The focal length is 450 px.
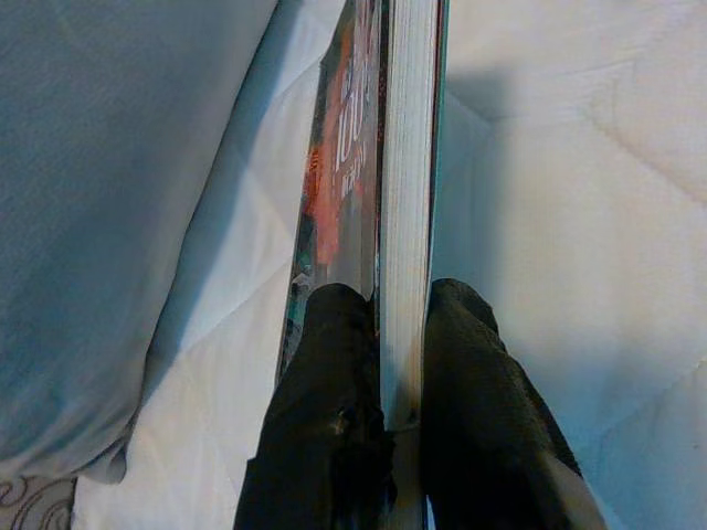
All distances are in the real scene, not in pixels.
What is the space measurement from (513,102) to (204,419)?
0.708ft

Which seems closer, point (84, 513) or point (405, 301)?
point (405, 301)

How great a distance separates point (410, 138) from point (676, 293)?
0.409 ft

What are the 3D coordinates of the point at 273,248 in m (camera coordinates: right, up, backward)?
(-0.043, 0.009, -0.250)

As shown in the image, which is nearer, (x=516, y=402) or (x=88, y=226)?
(x=516, y=402)

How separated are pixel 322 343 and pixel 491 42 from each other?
0.199m

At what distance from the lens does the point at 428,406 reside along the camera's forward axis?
2.87 inches

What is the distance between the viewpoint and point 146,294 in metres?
0.236

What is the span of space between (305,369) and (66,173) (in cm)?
17.8

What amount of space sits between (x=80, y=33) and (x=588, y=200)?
0.728ft

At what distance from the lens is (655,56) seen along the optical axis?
0.179 m

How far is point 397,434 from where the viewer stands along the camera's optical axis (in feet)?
0.240

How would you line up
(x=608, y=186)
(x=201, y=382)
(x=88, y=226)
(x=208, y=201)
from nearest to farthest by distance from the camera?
(x=608, y=186) < (x=88, y=226) < (x=201, y=382) < (x=208, y=201)

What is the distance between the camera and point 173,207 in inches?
9.55

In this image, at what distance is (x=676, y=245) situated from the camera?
15.6 cm

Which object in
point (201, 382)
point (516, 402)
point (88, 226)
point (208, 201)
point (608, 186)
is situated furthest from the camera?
point (208, 201)

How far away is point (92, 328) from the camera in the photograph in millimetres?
212

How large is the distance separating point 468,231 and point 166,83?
16.5 cm

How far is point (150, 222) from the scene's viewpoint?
9.04 inches

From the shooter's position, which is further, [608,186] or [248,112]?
[248,112]

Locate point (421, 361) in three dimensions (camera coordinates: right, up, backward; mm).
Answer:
(12, -16, -76)

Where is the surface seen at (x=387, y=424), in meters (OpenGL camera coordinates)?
(0.006, -0.026, -0.073)

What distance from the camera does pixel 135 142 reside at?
214 millimetres
